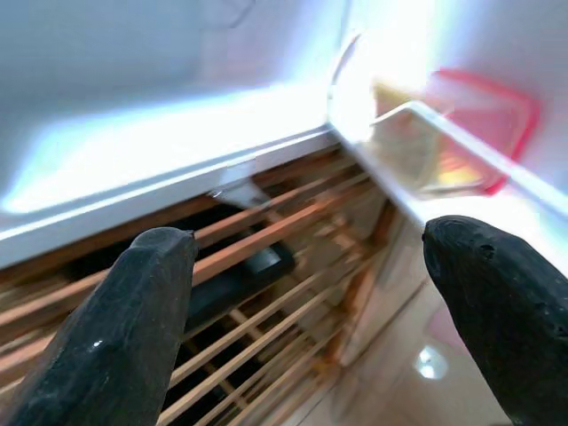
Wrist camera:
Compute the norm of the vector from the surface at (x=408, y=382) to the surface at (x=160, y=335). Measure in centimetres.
It comes to 101.1 cm.
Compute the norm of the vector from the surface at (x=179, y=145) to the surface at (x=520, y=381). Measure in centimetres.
It comes to 30.7 cm.
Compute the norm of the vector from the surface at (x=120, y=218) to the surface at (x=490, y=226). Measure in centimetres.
It comes to 26.9 cm.
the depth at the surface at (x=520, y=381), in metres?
Roughly 0.067 m from the viewpoint.
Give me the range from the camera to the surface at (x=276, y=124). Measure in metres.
The camera is 0.379 m from the surface at (x=276, y=124).
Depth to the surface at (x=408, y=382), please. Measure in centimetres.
I'd estimate 91.7 cm.
